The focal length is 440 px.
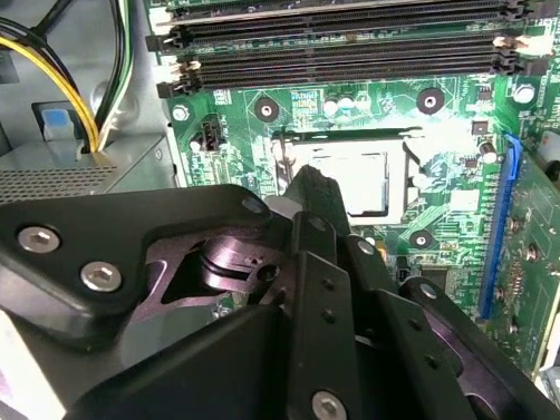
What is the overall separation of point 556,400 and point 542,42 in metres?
0.20

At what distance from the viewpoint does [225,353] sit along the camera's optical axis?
0.07m

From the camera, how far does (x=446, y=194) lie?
0.22 metres

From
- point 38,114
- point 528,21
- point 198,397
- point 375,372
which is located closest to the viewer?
point 198,397

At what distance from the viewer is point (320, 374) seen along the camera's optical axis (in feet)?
0.23

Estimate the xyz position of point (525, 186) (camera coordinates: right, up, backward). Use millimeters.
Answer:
(103, 10, -184)

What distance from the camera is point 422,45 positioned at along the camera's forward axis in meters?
0.18

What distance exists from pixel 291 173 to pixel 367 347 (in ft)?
0.46

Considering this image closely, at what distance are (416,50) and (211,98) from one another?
9.6cm

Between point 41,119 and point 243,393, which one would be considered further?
point 41,119

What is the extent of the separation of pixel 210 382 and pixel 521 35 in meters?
0.18

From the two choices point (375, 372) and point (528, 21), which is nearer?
point (375, 372)

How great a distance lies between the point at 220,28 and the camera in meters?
0.19

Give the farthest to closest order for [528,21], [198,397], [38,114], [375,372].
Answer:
[38,114] → [528,21] → [375,372] → [198,397]

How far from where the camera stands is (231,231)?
0.347ft

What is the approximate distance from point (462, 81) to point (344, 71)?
0.169 feet

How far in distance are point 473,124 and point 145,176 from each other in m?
0.15

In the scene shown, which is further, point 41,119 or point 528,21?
point 41,119

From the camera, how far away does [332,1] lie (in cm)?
17.1

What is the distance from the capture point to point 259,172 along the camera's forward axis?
0.757 feet

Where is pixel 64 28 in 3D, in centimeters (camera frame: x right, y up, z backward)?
(-10.6, 9.0, -21.9)

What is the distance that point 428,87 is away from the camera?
0.20m

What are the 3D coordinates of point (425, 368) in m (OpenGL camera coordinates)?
(0.027, -0.030, -0.081)
